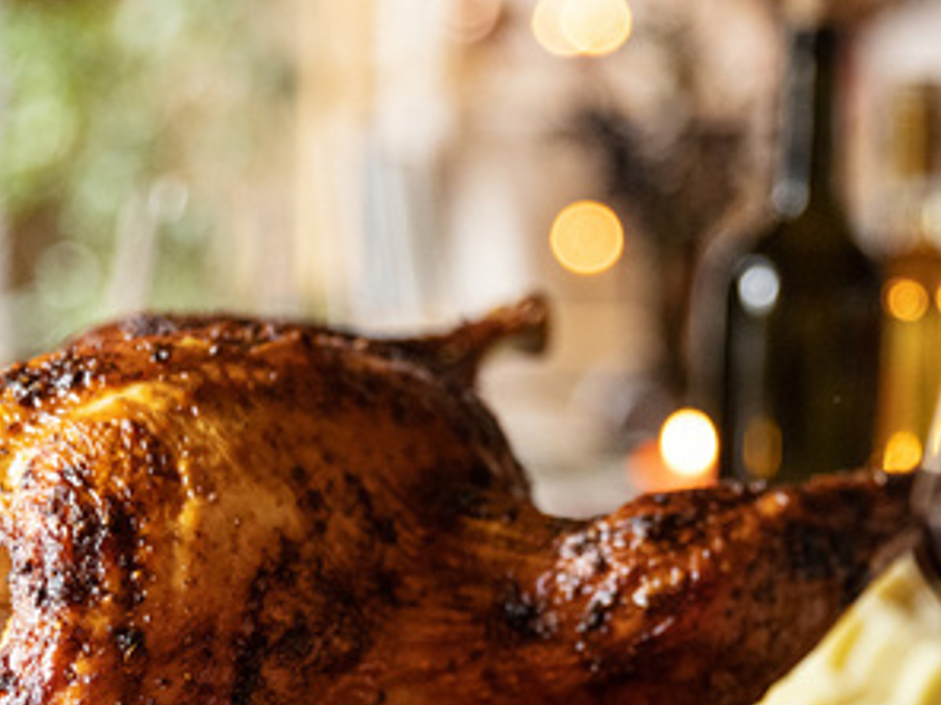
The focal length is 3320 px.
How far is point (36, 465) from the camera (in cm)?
83.1
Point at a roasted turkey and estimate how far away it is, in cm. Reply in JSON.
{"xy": [198, 655], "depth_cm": 82.5}
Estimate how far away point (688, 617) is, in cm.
88.6
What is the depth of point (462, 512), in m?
0.920
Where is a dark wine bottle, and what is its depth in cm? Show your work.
Location: (799, 303)
Edges: (789, 477), (815, 26)
Size in pixels = √((815 − 789)² + (477 − 26)²) = 452 px
Actual size ≈ 22.5 cm
Depth = focal length × actual size ÷ size in pixels = 3320 × 22.5 ÷ 452 = 165.3 cm
